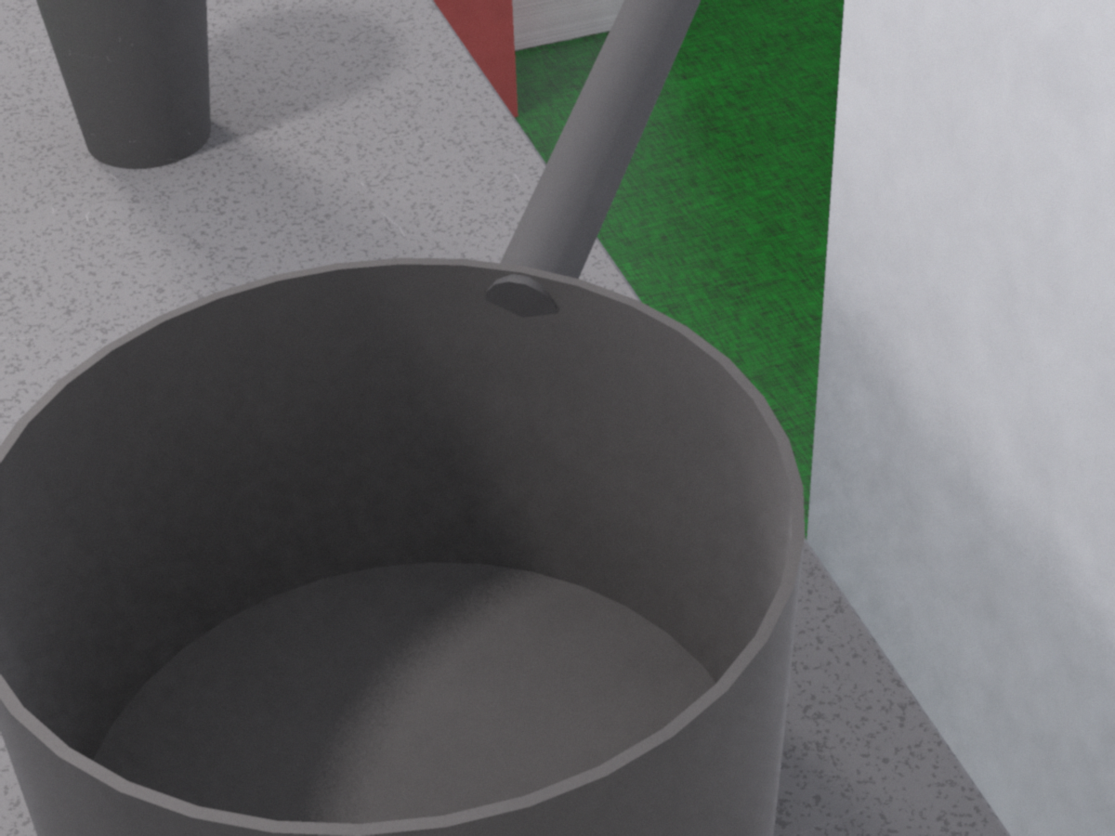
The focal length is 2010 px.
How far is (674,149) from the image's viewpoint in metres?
2.32

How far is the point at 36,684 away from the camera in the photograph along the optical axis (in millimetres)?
520

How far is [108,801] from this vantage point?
0.42 meters

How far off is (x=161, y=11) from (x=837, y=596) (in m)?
0.35

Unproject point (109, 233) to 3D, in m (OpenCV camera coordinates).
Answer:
(-0.173, -0.071, 0.773)

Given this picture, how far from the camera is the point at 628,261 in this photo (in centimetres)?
215.3

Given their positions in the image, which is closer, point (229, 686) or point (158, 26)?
point (229, 686)

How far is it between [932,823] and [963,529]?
0.65m

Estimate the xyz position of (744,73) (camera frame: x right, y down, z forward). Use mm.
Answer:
(228, -420, 2448)

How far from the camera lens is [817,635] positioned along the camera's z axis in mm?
599

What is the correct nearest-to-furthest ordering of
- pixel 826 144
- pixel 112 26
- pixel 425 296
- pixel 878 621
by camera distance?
pixel 425 296
pixel 112 26
pixel 878 621
pixel 826 144

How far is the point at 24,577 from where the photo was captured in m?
0.51

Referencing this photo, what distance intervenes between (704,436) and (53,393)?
0.558 feet

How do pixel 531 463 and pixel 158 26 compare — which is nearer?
pixel 531 463

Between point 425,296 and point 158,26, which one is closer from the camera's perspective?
point 425,296

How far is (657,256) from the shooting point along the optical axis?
2158mm

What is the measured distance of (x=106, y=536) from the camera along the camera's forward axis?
54.9cm

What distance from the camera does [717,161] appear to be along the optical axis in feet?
7.54

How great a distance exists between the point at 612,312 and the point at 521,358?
0.04m

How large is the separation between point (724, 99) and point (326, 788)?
1.93m

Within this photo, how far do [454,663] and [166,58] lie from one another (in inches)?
12.10

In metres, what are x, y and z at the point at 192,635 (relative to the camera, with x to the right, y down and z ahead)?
(-0.108, 0.065, 0.597)

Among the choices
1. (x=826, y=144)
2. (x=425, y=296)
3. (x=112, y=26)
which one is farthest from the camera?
(x=826, y=144)
